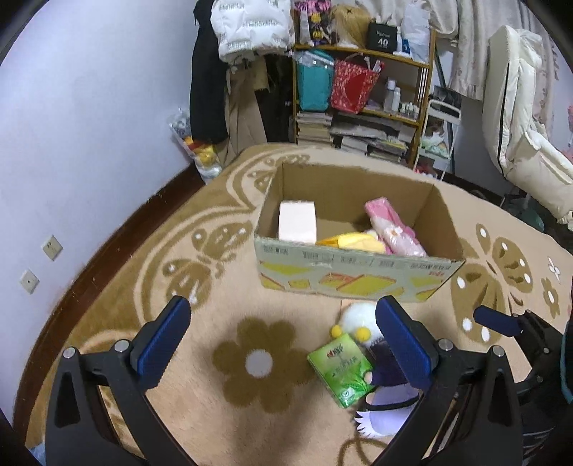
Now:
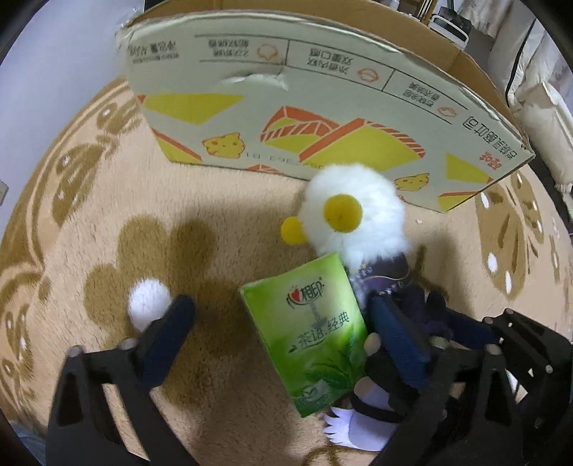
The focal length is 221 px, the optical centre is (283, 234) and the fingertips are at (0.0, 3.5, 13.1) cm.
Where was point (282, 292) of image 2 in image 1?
[325, 353]
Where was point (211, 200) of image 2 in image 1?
[291, 310]
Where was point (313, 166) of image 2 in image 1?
[342, 292]
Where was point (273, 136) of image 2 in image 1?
[324, 282]
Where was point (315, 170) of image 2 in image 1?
[343, 294]
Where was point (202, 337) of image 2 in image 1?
[290, 376]
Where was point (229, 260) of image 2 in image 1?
[302, 340]
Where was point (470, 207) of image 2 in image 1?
[444, 292]
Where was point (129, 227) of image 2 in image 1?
[243, 322]
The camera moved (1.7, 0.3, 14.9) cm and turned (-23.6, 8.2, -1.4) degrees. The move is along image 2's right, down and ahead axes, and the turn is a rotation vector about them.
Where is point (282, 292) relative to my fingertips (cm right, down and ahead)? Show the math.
Same point in image 1: (325, 353)
Lens distortion: too large to triangulate
Estimated depth ≈ 9.8 cm
Right of the camera = (x − centre x) × depth ÷ focal length = (282 − 283) × 9.8 ÷ 221 = 0.0 cm
Down from the camera = (y − centre y) × depth ÷ focal length = (292 − 234) × 9.8 ÷ 221 = 2.6 cm
From the fingertips = (right, down, depth) − fingertips = (0.0, 2.6, 9.8) − (0.0, 3.5, 13.1) = (0.0, -0.9, -3.3) cm
If I closed now, would that point be between the fingertips? maybe
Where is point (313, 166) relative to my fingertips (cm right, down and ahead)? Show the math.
Same point in image 1: (342, 292)
Lens distortion: too large to triangulate
Estimated depth ≈ 13.7 cm
Right of the camera ≈ 1.9 cm
Down from the camera ≈ -4.4 cm
From the fingertips = (right, down, depth) − fingertips = (1.9, -4.4, 13.7) − (0.0, 3.5, 13.1) = (1.9, -7.9, 0.6) cm
If I closed now, would that point be between the fingertips? no
